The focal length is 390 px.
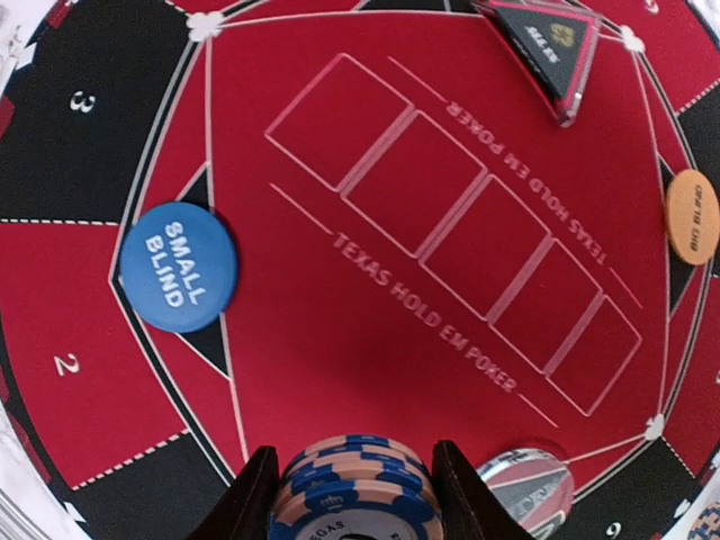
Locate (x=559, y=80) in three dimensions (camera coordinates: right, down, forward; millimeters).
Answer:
(88, -79, 135)

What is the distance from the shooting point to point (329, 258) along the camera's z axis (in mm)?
140

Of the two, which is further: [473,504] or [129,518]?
[129,518]

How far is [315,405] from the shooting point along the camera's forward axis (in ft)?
0.465

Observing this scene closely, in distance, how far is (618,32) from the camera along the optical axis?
14.1cm

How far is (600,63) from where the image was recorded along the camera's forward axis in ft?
0.463

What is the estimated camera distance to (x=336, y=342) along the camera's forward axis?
5.56 inches

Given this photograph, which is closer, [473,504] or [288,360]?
[473,504]

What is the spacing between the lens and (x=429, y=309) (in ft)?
0.466

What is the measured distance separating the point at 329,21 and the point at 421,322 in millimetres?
125

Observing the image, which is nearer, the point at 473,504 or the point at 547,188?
the point at 473,504

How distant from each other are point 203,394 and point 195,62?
0.439 ft

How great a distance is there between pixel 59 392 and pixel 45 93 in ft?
0.460

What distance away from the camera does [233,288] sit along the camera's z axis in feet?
0.447

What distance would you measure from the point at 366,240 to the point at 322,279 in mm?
21

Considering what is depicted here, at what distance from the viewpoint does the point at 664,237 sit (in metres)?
0.145

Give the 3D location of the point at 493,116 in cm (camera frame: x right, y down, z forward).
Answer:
(5.7, -6.0, 14.0)

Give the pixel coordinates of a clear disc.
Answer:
(525,487)
